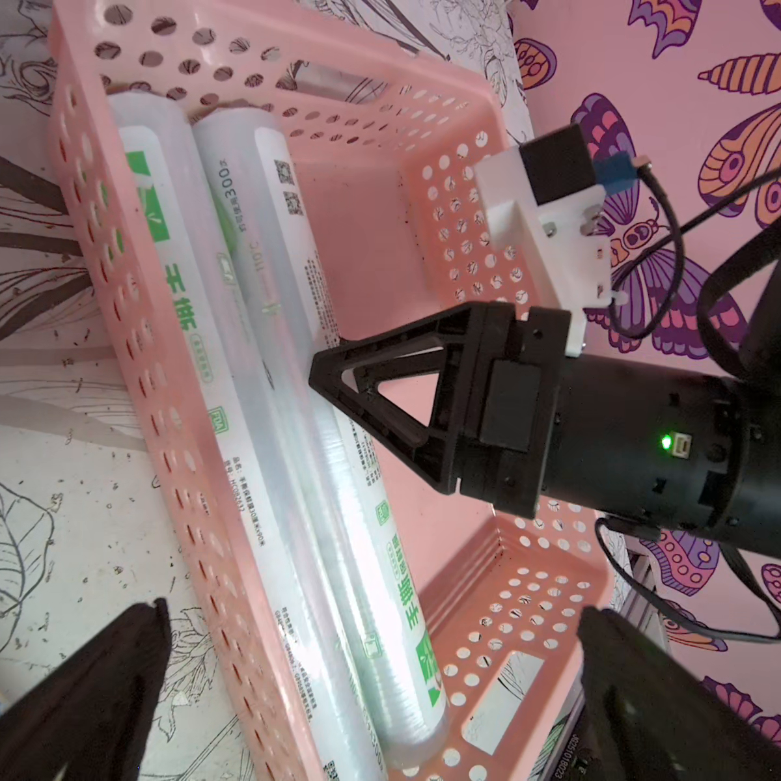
### Could you tell me the side and height adjustment to line the gripper up with the roll at (254, 180)?
[1] left: 5 cm / down: 8 cm
[2] right: 5 cm / down: 8 cm
[3] left: 5 cm / up: 8 cm
[4] right: 5 cm / up: 8 cm
3

### How far laterally do the gripper fingers have to travel to be aligned with the pink basket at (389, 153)?
right: 1 cm

### How far forward, along the gripper's axis, is the pink basket from the tips of the jaws?
[1] 109 cm
[2] 69 cm
[3] 44 cm
[4] 28 cm
4

### In the robot's wrist image, does the tool tip move up or down to aim at the pink basket?
[1] down
[2] up
2

### If the hand keeps moving straight where it points, how far until the fingertips are level with the roll at (254, 180)?
[1] 15 cm
[2] 31 cm
1

